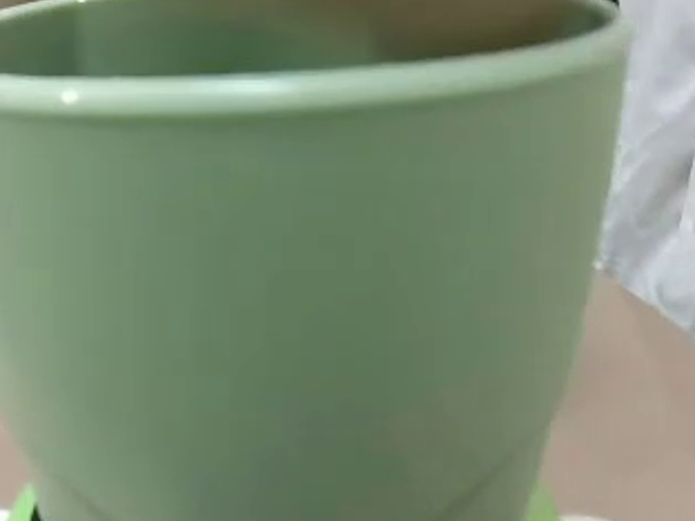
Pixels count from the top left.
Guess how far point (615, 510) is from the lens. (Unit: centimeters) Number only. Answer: 38.4
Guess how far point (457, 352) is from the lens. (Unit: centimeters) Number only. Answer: 6.9
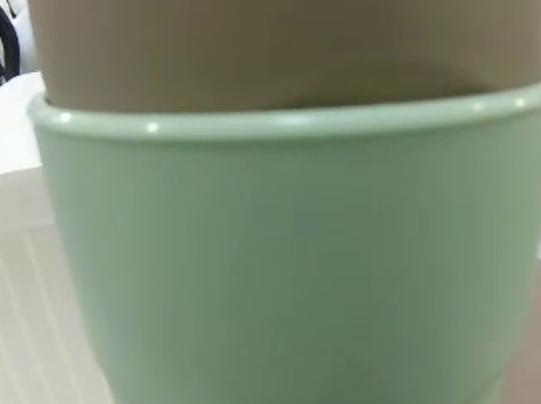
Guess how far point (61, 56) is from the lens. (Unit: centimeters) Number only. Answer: 6.2
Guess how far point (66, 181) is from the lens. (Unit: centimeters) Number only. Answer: 6.7
